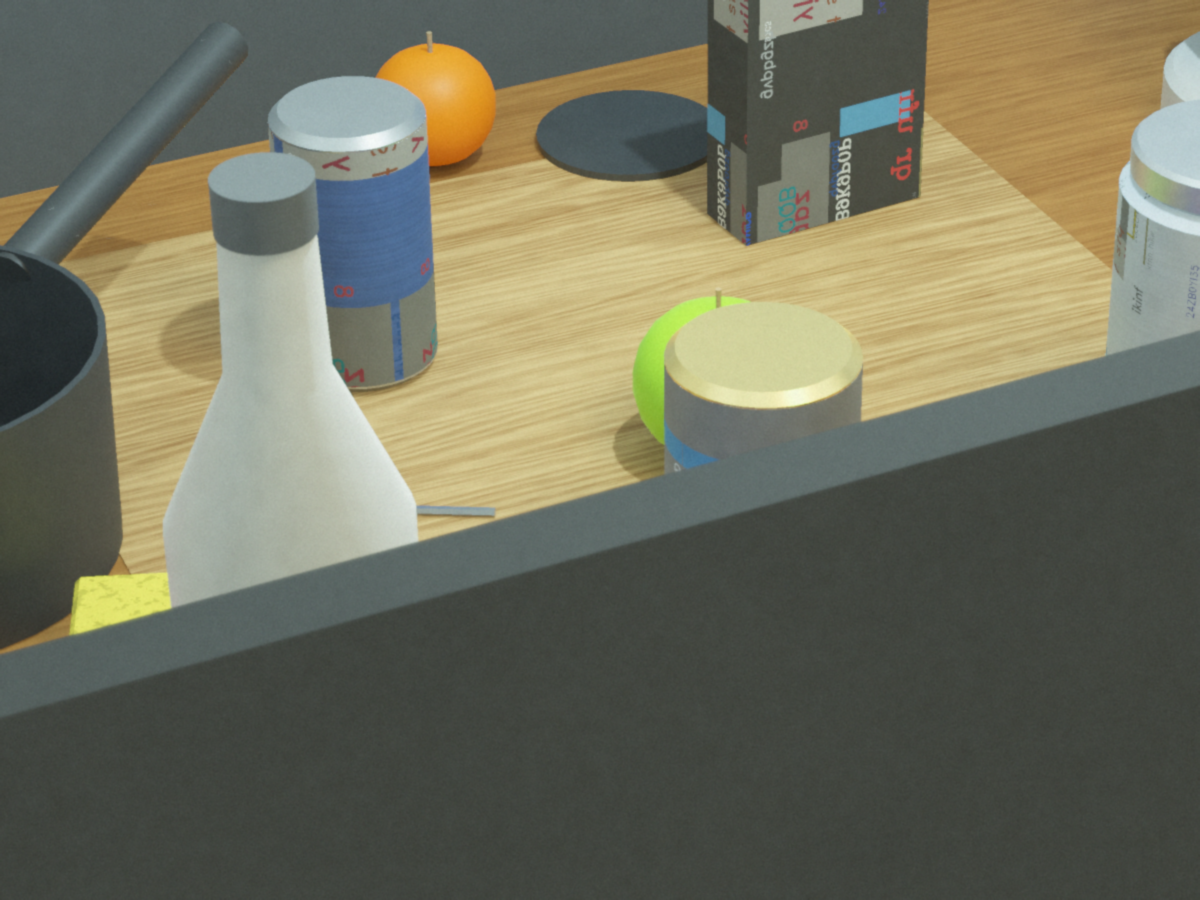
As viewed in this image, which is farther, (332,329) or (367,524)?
(332,329)

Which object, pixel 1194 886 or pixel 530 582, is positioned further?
pixel 1194 886

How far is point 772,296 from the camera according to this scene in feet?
4.72

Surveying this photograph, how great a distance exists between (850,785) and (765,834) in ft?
0.07

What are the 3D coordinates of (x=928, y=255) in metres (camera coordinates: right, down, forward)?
(0.151, -0.089, 1.467)

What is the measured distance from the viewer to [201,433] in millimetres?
936

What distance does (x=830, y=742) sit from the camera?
707 mm

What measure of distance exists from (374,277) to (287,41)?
1.828 ft

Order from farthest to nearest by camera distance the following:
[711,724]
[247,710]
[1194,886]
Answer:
[1194,886] > [711,724] > [247,710]

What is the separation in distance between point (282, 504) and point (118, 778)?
0.980 feet

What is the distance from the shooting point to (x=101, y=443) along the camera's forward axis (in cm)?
123.2

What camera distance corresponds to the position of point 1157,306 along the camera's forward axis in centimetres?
123.8

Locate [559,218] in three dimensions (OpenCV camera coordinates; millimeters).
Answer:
(-19, -109, 1503)

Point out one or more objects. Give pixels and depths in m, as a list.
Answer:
- can [368,222]: 1.326 m

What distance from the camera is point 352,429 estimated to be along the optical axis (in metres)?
0.93

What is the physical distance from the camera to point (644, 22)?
1965mm

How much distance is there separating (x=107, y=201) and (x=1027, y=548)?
70.1 centimetres

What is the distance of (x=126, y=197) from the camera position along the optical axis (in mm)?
1530
